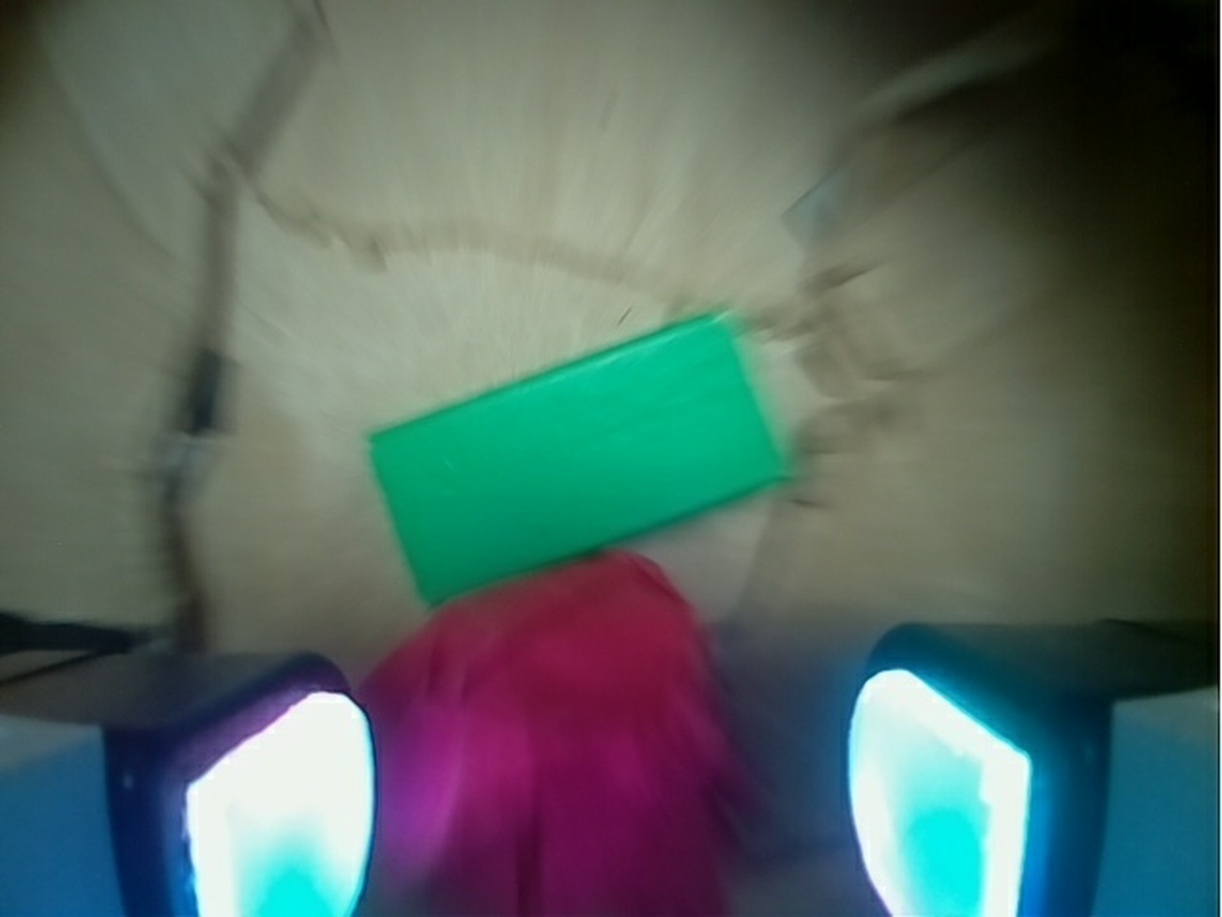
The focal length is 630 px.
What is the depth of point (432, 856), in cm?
9.6
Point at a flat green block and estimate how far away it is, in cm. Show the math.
Pixel: (573, 472)
Endpoints: (394, 526), (762, 392)
Size in pixels = √((762 − 394)² + (526 − 392)²) = 392 px
Physical size ≈ 6.2 cm
Depth = focal length × physical size / size in pixels = 630 × 6.2 / 392 = 10.0 cm
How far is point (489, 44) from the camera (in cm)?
10.6
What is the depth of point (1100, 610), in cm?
10.7
